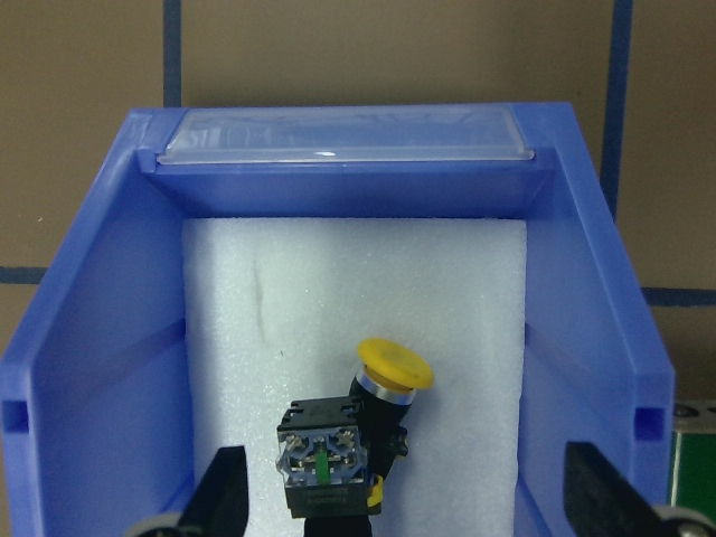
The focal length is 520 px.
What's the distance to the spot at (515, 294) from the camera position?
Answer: 25.4 centimeters
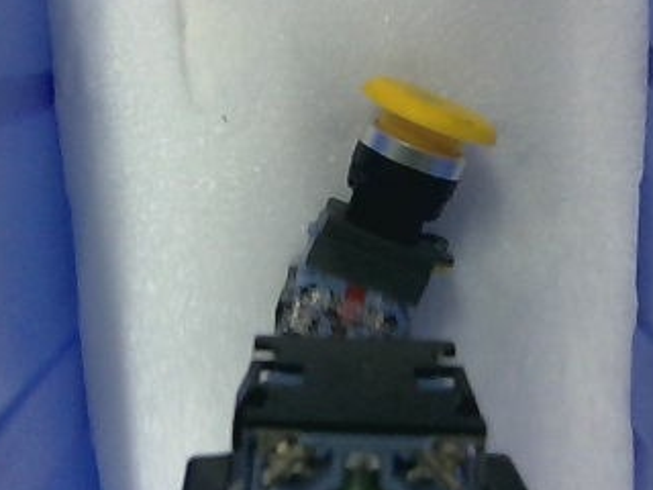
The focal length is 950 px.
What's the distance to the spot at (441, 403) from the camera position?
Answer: 13.6 centimeters
